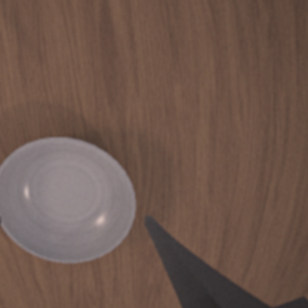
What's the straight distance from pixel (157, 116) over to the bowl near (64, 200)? 0.137 meters
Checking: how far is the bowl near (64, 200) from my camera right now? 0.290 meters
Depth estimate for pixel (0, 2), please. 0.213 meters
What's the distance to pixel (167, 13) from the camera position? 0.248 meters
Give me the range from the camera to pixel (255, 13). 0.263 meters
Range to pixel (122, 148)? 0.285 meters
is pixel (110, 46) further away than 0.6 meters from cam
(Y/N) N
